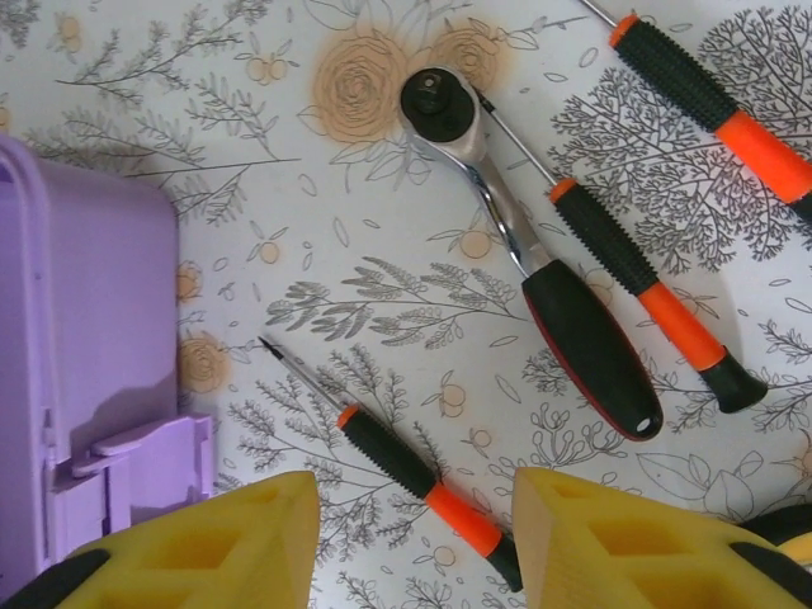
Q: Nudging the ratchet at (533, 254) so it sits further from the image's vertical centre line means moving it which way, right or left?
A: right
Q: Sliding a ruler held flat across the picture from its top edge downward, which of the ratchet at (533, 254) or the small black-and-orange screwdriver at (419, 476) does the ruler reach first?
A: the ratchet
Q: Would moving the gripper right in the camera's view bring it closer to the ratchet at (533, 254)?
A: yes
